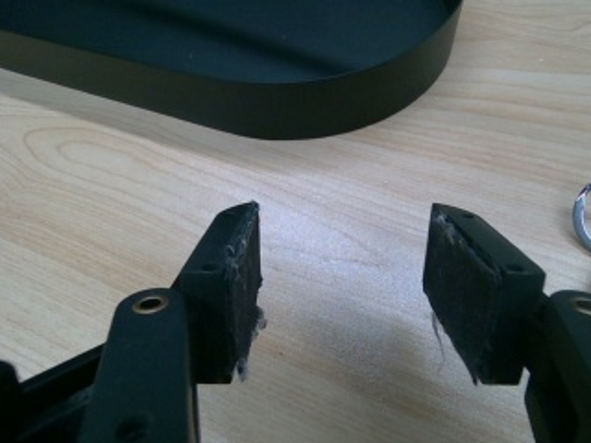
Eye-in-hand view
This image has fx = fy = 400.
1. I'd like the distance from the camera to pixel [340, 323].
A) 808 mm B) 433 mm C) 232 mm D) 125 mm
D
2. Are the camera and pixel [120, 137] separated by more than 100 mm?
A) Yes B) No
A
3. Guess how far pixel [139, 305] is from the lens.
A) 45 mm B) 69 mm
B
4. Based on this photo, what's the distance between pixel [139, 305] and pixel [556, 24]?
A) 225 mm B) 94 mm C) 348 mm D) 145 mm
A
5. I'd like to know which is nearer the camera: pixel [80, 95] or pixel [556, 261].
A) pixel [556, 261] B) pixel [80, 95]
A
